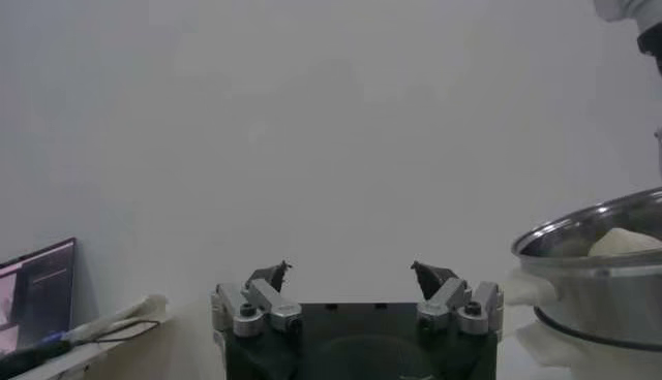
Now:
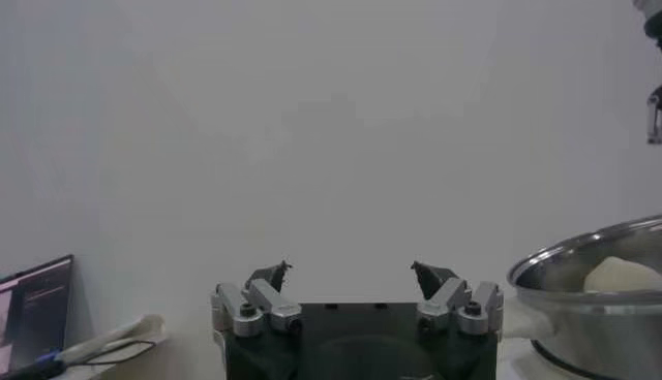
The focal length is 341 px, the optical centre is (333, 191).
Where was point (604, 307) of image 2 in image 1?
[609, 270]
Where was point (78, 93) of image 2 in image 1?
[74, 74]
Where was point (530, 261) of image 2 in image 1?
[534, 234]
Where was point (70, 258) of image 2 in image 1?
[73, 241]
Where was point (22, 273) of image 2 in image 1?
[25, 256]
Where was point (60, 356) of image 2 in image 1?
[67, 336]
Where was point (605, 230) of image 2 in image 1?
[611, 203]
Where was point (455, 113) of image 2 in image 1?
[458, 89]
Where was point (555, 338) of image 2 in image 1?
[560, 304]
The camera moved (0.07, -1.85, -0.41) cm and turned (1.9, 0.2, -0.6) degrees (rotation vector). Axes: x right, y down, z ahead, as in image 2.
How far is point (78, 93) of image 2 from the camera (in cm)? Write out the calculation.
Match in image 1: (74, 74)
Lens distortion: small
Corrected for the turn = (74, 74) rotated by (-1.9, -0.2, 0.6) degrees = (76, 84)
Parallax in y = 84 − 93 = -9 px, too small to triangulate
Depth by eye ≈ 74.1 cm
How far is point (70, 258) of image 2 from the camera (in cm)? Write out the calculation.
Match in image 1: (73, 241)
Lens distortion: small
Corrected for the turn = (73, 241) rotated by (-1.9, -0.2, 0.6) degrees = (69, 250)
Parallax in y = 250 − 258 = -8 px, too small to triangulate
Depth by eye ≈ 72.2 cm
